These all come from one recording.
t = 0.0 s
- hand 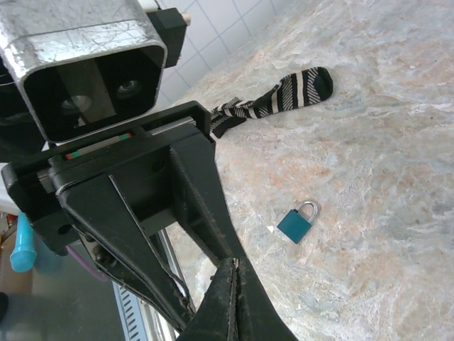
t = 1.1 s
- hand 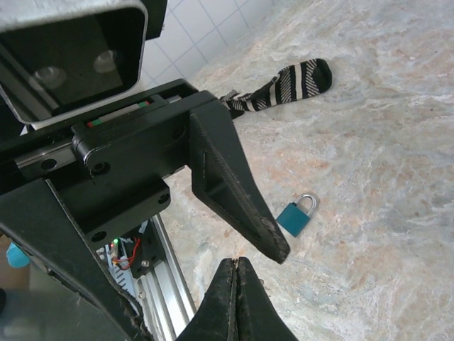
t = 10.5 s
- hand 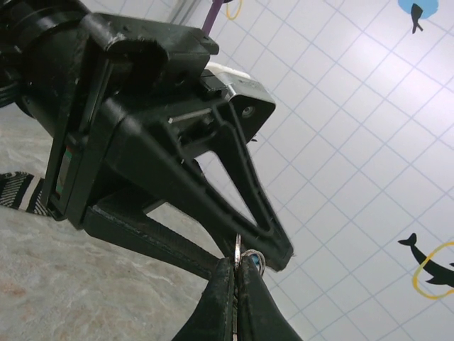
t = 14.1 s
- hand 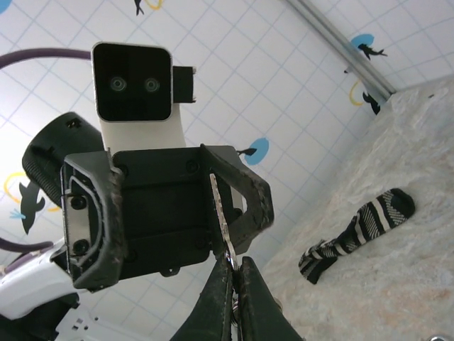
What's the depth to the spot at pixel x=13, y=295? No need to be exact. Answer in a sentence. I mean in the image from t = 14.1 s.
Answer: I'd estimate 0.33 m.
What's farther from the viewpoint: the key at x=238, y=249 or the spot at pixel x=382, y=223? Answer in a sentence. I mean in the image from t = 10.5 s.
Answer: The spot at pixel x=382, y=223 lies farther out.
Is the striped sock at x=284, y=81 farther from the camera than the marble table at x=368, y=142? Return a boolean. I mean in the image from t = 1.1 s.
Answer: True
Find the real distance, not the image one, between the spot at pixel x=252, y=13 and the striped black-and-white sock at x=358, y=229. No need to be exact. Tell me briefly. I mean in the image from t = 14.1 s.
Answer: Looks like 0.59 m.
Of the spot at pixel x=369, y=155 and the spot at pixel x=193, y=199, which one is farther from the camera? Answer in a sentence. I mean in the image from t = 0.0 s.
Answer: The spot at pixel x=369, y=155 sits farther back.
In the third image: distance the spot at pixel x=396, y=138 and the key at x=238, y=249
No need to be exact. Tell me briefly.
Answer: approx 0.59 m
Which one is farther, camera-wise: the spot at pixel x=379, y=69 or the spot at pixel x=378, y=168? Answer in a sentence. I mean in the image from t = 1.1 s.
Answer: That's the spot at pixel x=379, y=69.
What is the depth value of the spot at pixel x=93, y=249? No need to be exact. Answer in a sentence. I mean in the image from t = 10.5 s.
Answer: It's about 0.47 m away.
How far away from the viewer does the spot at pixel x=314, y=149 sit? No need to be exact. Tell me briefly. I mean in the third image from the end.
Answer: Somewhere near 0.44 m.
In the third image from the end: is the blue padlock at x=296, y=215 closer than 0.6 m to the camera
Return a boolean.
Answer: True
